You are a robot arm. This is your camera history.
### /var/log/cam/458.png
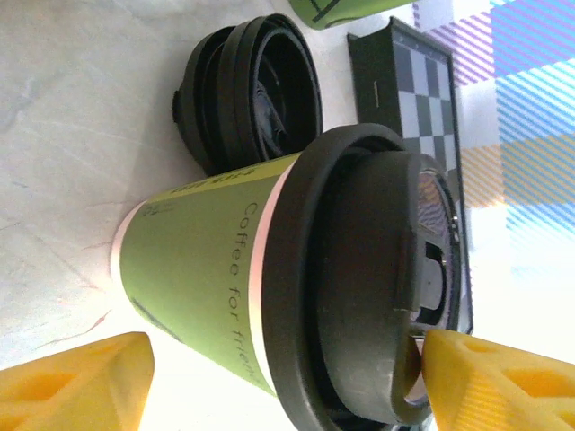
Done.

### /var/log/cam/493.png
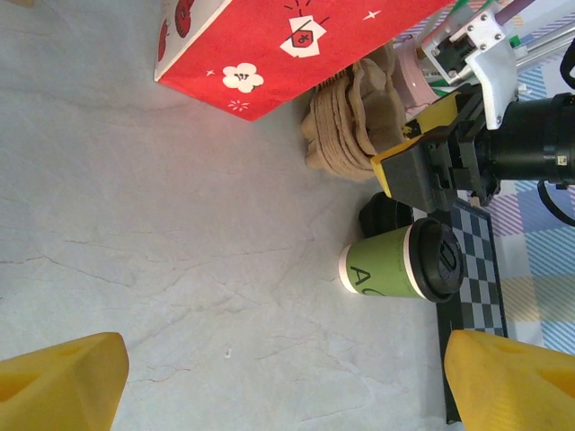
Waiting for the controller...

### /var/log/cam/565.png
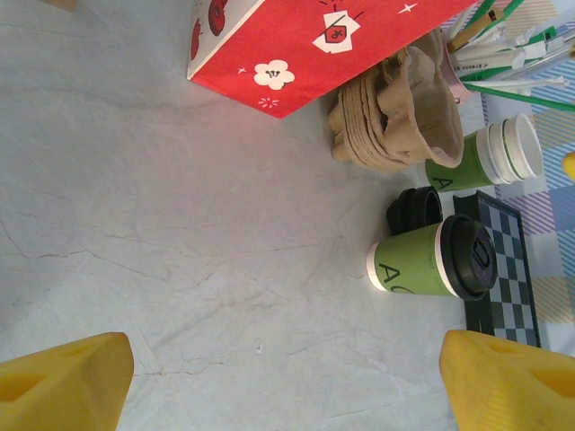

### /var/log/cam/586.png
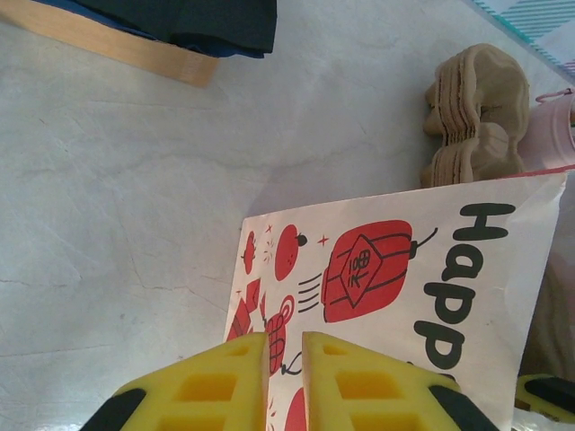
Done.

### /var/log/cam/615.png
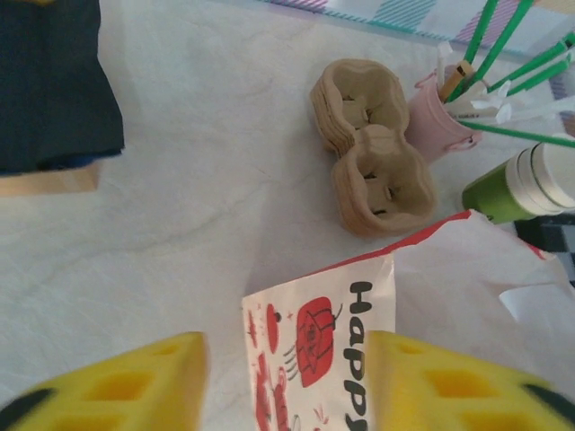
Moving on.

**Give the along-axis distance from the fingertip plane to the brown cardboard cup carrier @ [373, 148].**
approximately 320mm

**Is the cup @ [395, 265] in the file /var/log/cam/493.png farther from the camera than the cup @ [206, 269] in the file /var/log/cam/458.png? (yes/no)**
yes

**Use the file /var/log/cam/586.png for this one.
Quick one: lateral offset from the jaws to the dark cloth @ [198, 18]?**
65mm left

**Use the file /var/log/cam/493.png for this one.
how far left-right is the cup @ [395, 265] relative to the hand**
115mm right

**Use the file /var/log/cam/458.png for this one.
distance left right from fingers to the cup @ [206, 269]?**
20mm left

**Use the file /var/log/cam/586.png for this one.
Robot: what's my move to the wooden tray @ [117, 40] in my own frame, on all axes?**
126mm left, then 76mm up, then 231mm forward

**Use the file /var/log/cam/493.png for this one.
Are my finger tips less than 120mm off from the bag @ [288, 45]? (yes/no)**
no

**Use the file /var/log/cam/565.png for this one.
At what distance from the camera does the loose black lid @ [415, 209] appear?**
approximately 437mm

